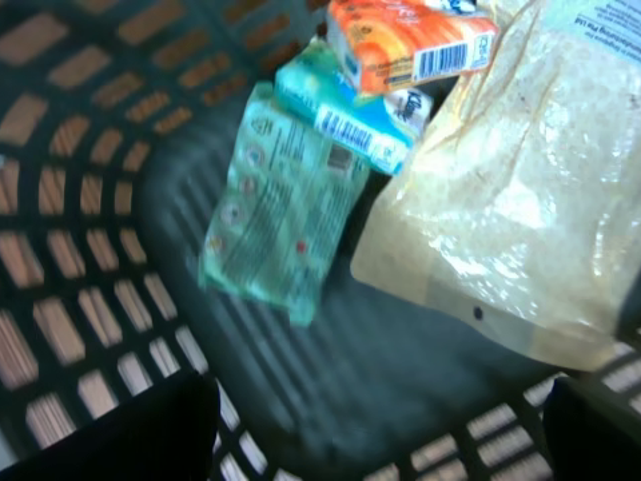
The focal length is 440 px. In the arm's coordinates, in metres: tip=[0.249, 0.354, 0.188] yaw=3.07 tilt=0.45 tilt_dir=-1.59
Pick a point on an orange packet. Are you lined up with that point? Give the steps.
Orange packet: pixel (406, 42)
Spot straight below the gripper: (381, 295)
Gap right in the image ≈ 0.011 m
Gap up in the image ≈ 0.127 m
Image right, in the arm's axes = (cos(yaw), sin(yaw)) = (cos(3.07), sin(3.07)) = (-0.997, 0.072)
Image up, in the arm's axes = (-sin(yaw), cos(yaw)) = (-0.072, -0.997)
Move = gap right × image right + gap up × image up = 0.011 × (-0.997, 0.072) + 0.127 × (-0.072, -0.997) = (-0.020, -0.126) m
Goal = tip + move = (0.249, 0.354) + (-0.020, -0.126) = (0.229, 0.228) m
Distance to move = √((-0.020)² + (-0.126)²) = 0.128 m
Lined up (within 0.02 m)? 0.128 ≥ 0.02, so no
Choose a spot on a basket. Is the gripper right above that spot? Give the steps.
Basket: pixel (100, 86)
Spot straight below the gripper: (381, 295)
Gap right in the image ≈ -0.122 m
Gap up in the image ≈ 0.098 m
Image right, in the arm's axes = (cos(yaw), sin(yaw)) = (cos(3.07), sin(3.07)) = (-0.997, 0.072)
Image up, in the arm's axes = (-sin(yaw), cos(yaw)) = (-0.072, -0.997)
Move = gap right × image right + gap up × image up = -0.122 × (-0.997, 0.072) + 0.098 × (-0.072, -0.997) = (0.115, -0.106) m
Goal = tip + move = (0.249, 0.354) + (0.115, -0.106) = (0.364, 0.248) m
Distance to move = √(0.115² + (-0.106)²) = 0.156 m
Lined up (within 0.02 m)? 0.156 ≥ 0.02, so no
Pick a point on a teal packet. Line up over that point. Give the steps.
Teal packet: pixel (297, 178)
Spot straight below the gripper: (381, 295)
Gap right in the image ≈ -0.048 m
Gap up in the image ≈ 0.067 m
Image right, in the arm's axes = (cos(yaw), sin(yaw)) = (cos(3.07), sin(3.07)) = (-0.997, 0.072)
Image up, in the arm's axes = (-sin(yaw), cos(yaw)) = (-0.072, -0.997)
Move = gap right × image right + gap up × image up = -0.048 × (-0.997, 0.072) + 0.067 × (-0.072, -0.997) = (0.043, -0.070) m
Goal = tip + move = (0.249, 0.354) + (0.043, -0.070) = (0.292, 0.284) m
Distance to move = √(0.043² + (-0.070)²) = 0.082 m
Lined up already (within 0.02 m)? 0.082 ≥ 0.02, so no
